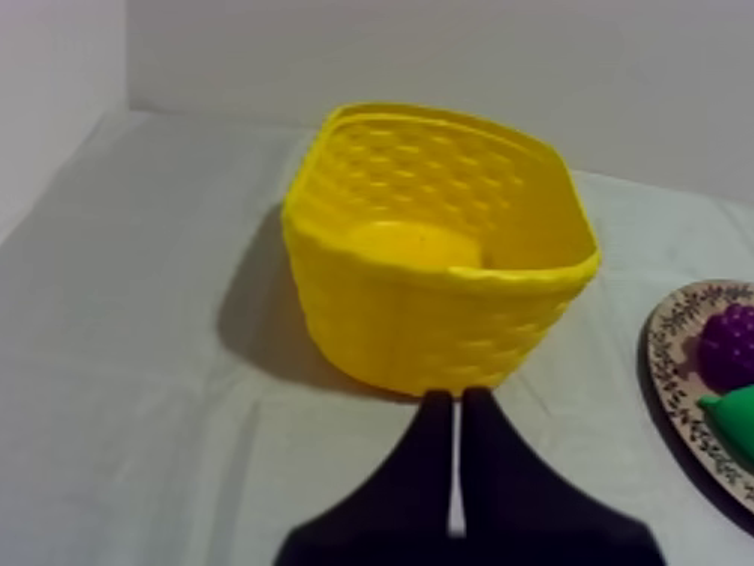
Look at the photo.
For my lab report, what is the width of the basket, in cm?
Roughly 17.1 centimetres.

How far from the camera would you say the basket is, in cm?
Roughly 30.2 centimetres.

